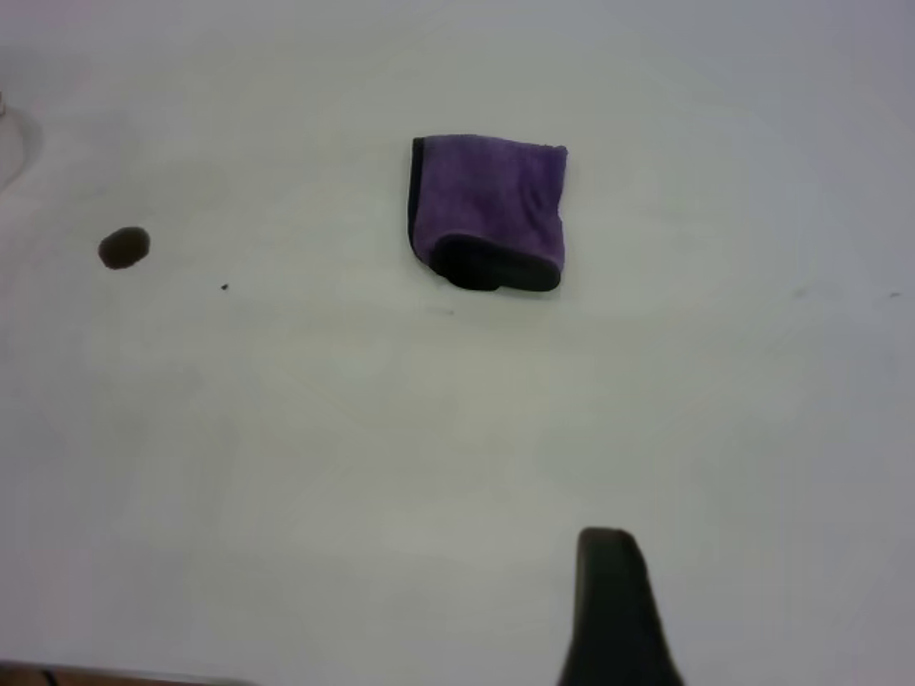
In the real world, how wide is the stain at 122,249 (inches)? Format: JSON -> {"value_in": 1.4}
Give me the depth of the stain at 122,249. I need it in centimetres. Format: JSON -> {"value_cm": 59.7}
